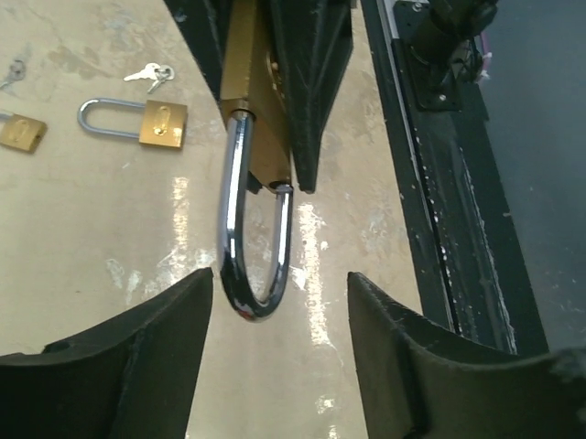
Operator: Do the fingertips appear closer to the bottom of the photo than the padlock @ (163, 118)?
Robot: yes
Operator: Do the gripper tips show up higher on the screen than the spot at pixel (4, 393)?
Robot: yes
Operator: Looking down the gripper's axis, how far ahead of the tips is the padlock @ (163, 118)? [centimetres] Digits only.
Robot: 27.6
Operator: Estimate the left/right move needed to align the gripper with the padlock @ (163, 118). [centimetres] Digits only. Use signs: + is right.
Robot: -14.3
